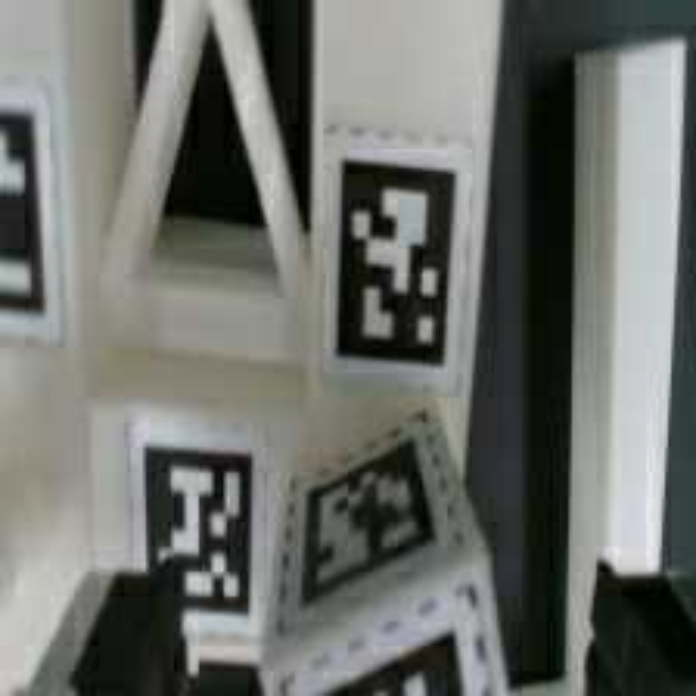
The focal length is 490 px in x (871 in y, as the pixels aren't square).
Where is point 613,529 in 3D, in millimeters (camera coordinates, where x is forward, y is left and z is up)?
(176, -93, -38)

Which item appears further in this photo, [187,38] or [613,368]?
[613,368]

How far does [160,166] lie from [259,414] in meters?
0.032

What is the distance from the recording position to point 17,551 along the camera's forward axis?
0.085 m

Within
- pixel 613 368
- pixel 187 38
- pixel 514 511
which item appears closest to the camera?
pixel 187 38

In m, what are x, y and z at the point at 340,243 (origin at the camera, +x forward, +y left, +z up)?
(0.086, 0.002, 0.010)

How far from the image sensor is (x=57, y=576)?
0.093 meters

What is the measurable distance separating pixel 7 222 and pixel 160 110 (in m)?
0.027

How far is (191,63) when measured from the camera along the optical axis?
0.092 m

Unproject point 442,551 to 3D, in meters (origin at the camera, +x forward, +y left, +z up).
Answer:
(0.066, -0.012, -0.016)

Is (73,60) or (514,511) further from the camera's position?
(514,511)

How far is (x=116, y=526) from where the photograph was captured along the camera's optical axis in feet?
0.303

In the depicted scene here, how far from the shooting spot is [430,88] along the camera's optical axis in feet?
0.269

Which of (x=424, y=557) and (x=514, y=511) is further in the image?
(x=514, y=511)

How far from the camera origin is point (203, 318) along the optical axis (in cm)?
9.5

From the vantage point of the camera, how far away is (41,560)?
0.301ft

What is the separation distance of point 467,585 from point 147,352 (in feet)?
0.214

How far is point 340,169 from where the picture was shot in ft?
0.274

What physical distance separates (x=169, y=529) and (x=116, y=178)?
0.039 metres

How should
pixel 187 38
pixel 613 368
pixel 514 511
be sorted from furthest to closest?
pixel 514 511 → pixel 613 368 → pixel 187 38

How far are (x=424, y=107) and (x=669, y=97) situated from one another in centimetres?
11.3

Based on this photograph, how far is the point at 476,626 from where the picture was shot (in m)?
0.064

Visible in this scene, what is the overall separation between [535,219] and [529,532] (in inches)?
3.00
